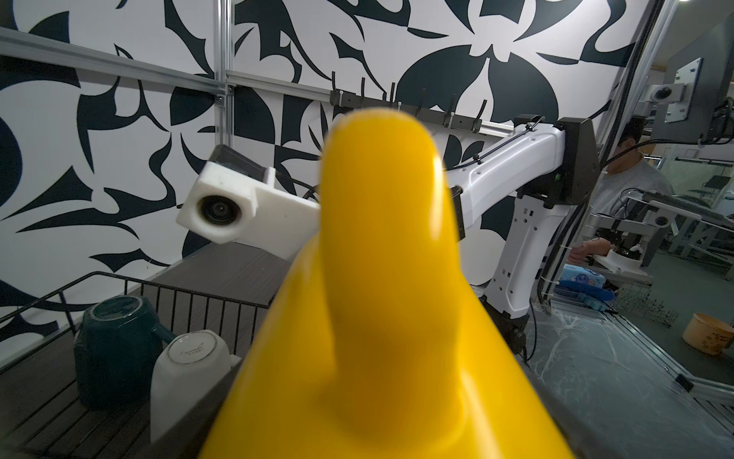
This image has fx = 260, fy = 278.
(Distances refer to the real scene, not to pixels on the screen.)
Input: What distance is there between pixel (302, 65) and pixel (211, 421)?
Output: They're about 787 millimetres apart.
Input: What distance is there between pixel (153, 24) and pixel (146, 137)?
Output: They're about 213 millimetres apart.
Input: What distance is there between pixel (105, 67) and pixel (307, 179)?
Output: They're about 451 millimetres apart.
